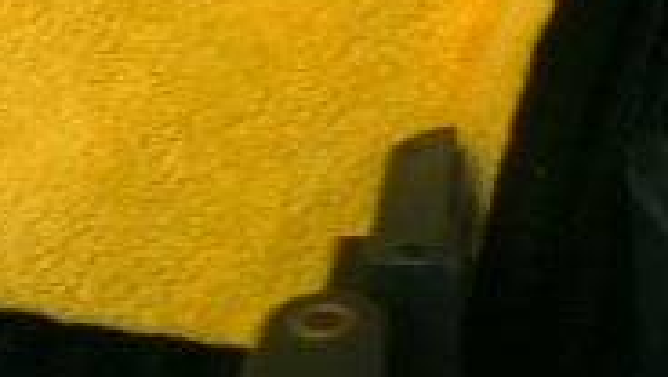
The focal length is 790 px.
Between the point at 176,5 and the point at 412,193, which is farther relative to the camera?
the point at 176,5

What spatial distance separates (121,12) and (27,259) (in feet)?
0.111

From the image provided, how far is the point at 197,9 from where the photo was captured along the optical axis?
0.346 ft

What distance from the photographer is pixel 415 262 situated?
0.240 ft

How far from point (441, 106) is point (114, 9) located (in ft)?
0.152

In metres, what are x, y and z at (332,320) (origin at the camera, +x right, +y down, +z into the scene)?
(0.000, 0.012, 0.072)

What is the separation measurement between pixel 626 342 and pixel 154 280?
0.177ft

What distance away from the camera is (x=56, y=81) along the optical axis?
0.108 meters

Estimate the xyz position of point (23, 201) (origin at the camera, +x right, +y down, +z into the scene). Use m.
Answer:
(-0.037, 0.001, 0.102)

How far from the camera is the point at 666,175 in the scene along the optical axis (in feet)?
0.269

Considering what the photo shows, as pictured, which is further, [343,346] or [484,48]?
[484,48]

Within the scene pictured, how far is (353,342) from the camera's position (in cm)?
6.8

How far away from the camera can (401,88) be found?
9.7 cm

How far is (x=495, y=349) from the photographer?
8.8cm

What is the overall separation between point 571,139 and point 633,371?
2.7 cm

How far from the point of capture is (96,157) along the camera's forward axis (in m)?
0.103

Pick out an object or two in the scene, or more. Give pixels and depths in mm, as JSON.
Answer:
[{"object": "stacked black hem", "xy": [597, 81], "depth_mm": 93}, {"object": "yellow cloth", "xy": [179, 27], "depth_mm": 105}]
